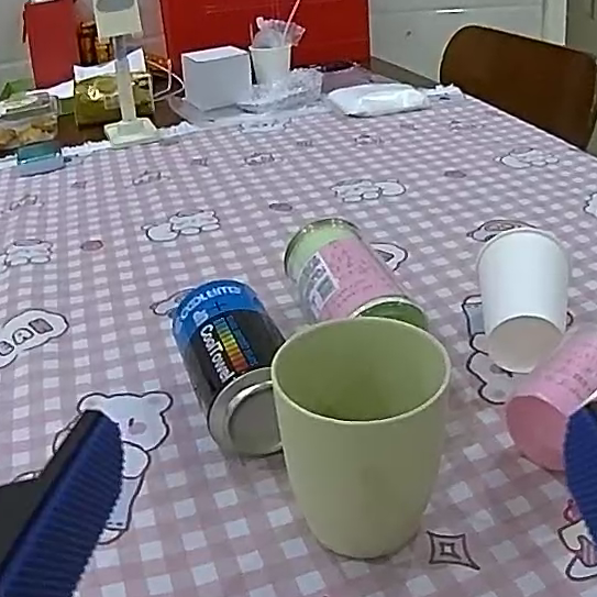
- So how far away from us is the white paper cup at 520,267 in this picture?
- About 45.5 centimeters.
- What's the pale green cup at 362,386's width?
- About 7.0 centimeters.
